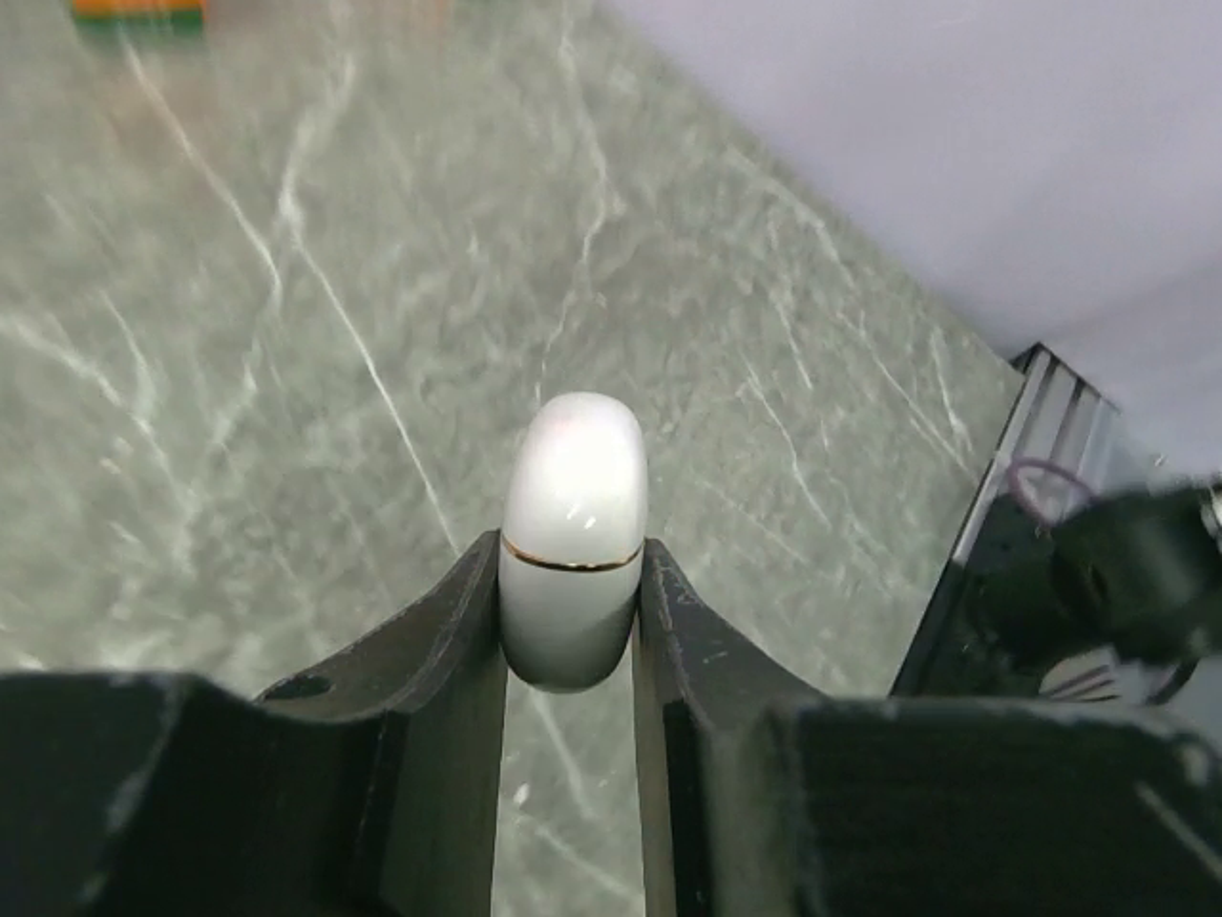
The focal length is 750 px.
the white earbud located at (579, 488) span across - 22mm.
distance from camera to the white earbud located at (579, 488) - 113mm.
